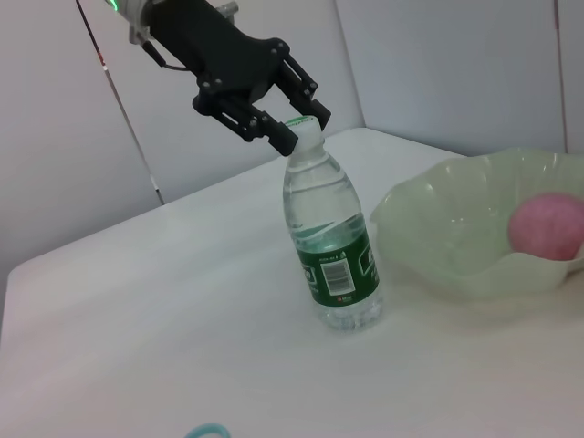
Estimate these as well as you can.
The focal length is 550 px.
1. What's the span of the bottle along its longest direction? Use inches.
7.3 inches
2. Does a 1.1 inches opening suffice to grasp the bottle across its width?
no
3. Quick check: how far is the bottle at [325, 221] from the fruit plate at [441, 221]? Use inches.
6.4 inches
